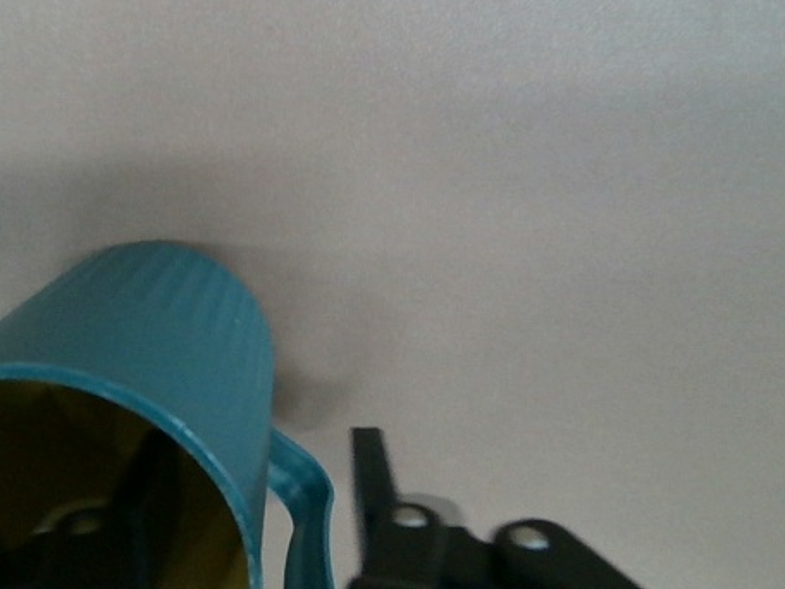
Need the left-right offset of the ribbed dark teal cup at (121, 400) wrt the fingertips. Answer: left: 2 cm
